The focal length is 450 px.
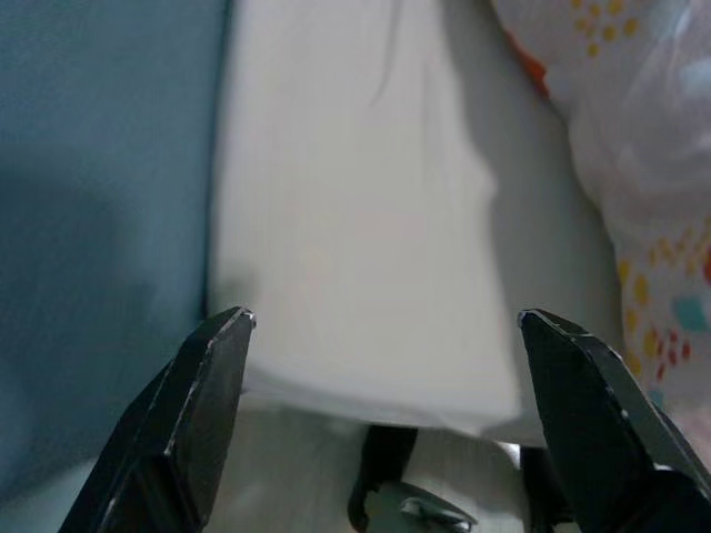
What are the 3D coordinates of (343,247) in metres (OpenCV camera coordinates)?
(-0.010, -0.012, 0.296)

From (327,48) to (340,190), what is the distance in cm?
10.3

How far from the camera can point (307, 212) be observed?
298 mm

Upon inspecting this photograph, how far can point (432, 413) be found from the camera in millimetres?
288

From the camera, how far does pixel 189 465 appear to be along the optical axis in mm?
74

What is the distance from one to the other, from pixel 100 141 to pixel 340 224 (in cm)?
14.4

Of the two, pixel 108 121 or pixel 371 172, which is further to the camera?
pixel 371 172

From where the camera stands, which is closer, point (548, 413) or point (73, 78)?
point (548, 413)

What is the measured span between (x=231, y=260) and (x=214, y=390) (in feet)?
0.673

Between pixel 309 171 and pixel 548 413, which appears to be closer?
pixel 548 413

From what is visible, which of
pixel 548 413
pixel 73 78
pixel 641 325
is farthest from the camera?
pixel 641 325

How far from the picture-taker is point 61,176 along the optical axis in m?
0.183

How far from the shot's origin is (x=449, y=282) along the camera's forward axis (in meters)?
0.293

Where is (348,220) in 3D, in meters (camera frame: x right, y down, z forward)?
(-0.007, -0.029, 0.298)

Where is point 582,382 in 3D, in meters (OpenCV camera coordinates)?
(0.042, 0.022, 0.085)

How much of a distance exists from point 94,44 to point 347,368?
8.34 inches

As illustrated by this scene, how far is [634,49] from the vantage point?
0.221 metres

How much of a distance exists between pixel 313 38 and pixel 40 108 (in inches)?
7.65

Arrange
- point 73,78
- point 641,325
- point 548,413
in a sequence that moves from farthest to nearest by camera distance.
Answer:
point 641,325
point 73,78
point 548,413

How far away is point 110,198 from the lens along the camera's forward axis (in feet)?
0.682

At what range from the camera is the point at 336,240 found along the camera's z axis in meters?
0.296

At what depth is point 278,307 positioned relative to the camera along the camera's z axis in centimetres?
28.2

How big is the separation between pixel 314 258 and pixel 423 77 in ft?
0.481
